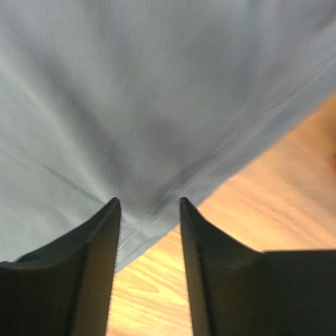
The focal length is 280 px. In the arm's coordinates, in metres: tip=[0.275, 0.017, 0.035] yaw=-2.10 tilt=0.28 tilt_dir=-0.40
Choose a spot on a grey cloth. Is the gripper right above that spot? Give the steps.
Grey cloth: pixel (108, 87)
Going straight down, the gripper lands at: (151, 176)
Error right in the image ≈ -0.020 m
Error up in the image ≈ 0.056 m
Image right, in the arm's axes = (cos(yaw), sin(yaw)) = (cos(-2.10), sin(-2.10)) = (-0.505, -0.863)
Image up, in the arm's axes = (-sin(yaw), cos(yaw)) = (0.863, -0.505)
Move = error right × image right + error up × image up = -0.020 × (-0.505, -0.863) + 0.056 × (0.863, -0.505) = (0.058, -0.011) m
Goal = tip + move = (0.275, 0.017) + (0.058, -0.011) = (0.333, 0.006) m
Distance to move = √(0.058² + (-0.011)²) = 0.059 m
Lined up (within 0.02 m)? 0.059 ≥ 0.02, so no
